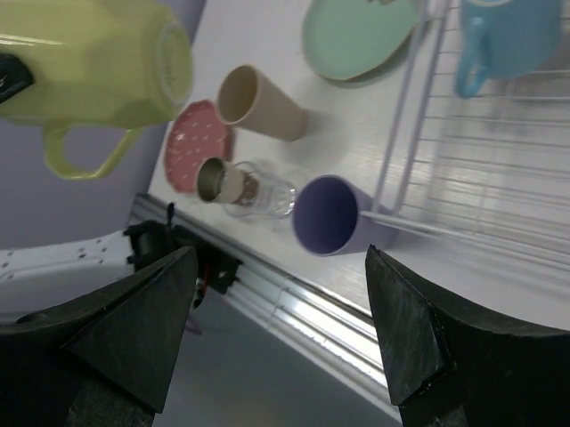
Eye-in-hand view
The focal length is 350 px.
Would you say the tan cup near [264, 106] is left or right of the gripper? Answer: Left.
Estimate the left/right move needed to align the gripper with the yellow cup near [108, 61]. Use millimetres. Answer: 91 millimetres to the left.
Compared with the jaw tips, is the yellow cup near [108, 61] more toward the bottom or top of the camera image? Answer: Top.
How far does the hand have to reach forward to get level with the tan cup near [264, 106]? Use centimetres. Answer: Roughly 33.0 centimetres.
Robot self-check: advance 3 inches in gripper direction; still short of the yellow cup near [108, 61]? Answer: Yes.
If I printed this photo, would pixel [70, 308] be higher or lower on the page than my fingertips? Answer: Lower.
